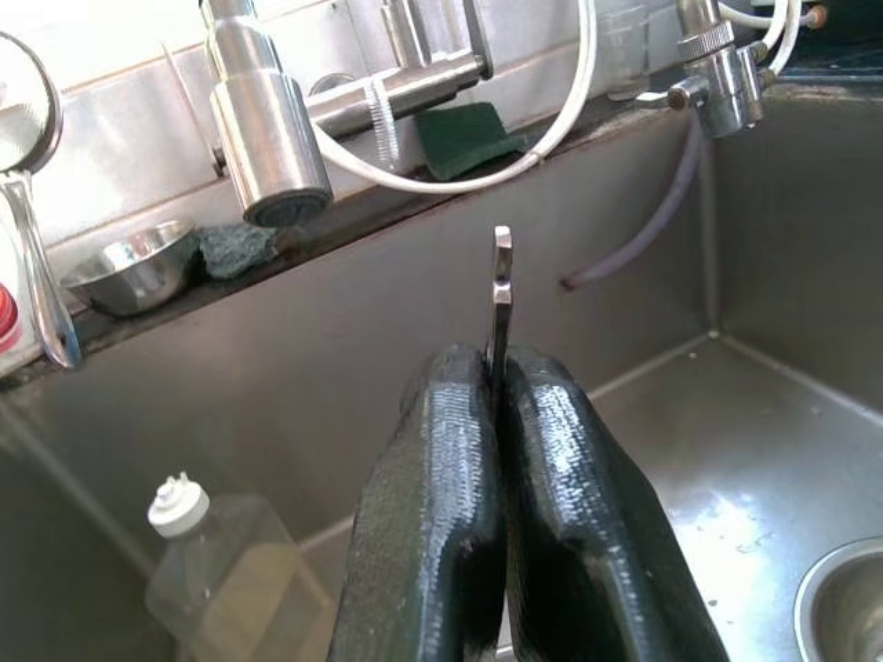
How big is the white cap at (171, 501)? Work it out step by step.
True span: about 2.7 cm
Edge pixels: (158, 488), (195, 525)
Span in pixels = sqrt((195 - 158)^2 + (525 - 488)^2) = 52 px
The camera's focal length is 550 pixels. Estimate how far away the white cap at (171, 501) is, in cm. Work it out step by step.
Depth = focal length * true span / span in pixels = 550 * 2.7 / 52 = 28.6 cm
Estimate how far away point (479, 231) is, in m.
0.39
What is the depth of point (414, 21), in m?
0.34
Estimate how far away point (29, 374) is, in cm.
32.3
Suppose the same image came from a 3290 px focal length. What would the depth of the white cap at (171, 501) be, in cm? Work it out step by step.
Depth = focal length * true span / span in pixels = 3290 * 2.7 / 52 = 170.8 cm
